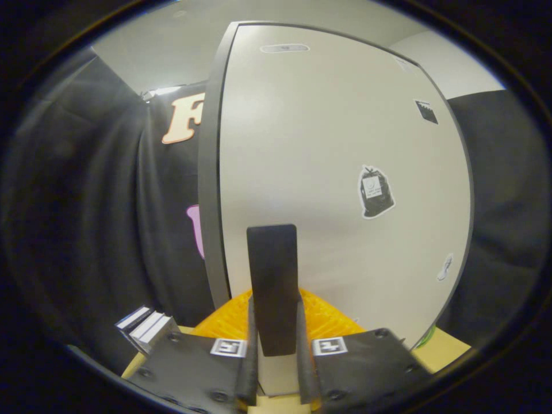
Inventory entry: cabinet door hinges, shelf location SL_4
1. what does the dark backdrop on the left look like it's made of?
It looks like draped black fabric.
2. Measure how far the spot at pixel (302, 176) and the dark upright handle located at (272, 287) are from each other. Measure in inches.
Approx. 3.7 inches
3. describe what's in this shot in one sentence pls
A fisheye view past a gripper shows a large pale panel with stickers and a dark upright bar in front of it, with black curtains and decorative letters behind.
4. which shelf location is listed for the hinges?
The hinges are listed at shelf location SL_4.
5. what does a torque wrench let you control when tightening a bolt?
The tightening torque applied
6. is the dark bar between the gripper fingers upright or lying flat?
It's upright.
